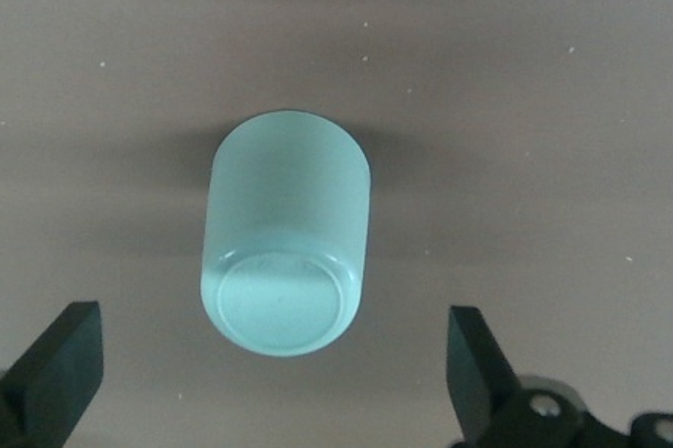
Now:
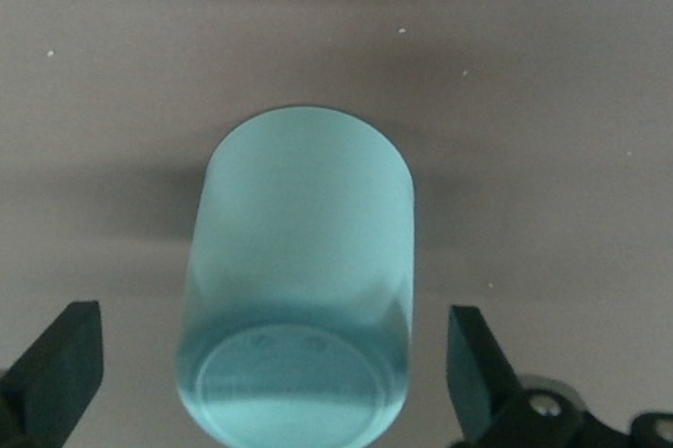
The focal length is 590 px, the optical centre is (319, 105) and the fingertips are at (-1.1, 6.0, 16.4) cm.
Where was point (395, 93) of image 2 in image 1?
[360, 103]
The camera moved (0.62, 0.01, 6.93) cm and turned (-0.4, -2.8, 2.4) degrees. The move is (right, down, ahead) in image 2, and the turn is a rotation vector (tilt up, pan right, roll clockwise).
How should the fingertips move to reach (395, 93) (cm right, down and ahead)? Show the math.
Match in image 1: (360, 103)
Lens distortion: small
With the camera's turn undone = (360, 103) rotated by (0.4, 2.8, -2.4) degrees = (389, 97)
Parallax in x = 389 - 395 = -6 px, too small to triangulate
Estimated depth ~ 19.4 cm
Right of the camera = (x - centre x) * depth / focal length = (395 - 319) * 19.4 / 590 = 2.5 cm
Down from the camera = (y - centre y) * depth / focal length = (93 - 105) * 19.4 / 590 = -0.4 cm
Offset = (right, down, depth) - fingertips = (2.5, -0.4, 19.4) - (-1.1, 6.0, 16.4) = (3.6, -6.4, 3.0) cm
Between the fingers? no
